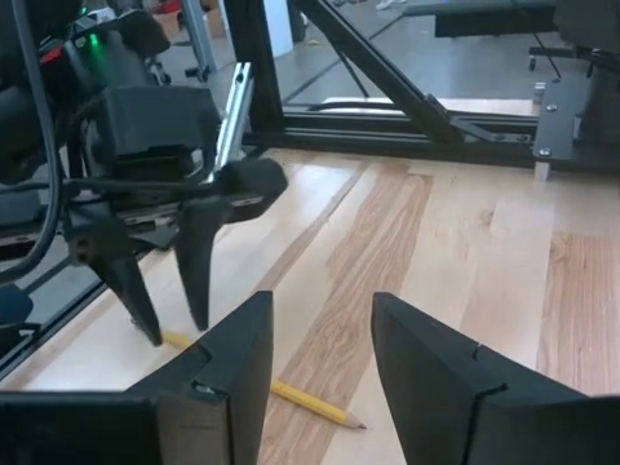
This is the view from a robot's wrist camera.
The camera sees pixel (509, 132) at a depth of 0.46 m.
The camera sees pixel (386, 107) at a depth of 0.55 m.
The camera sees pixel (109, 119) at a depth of 0.21 m.
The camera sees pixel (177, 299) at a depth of 0.33 m.
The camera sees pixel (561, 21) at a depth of 0.35 m.
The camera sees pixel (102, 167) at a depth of 0.23 m.
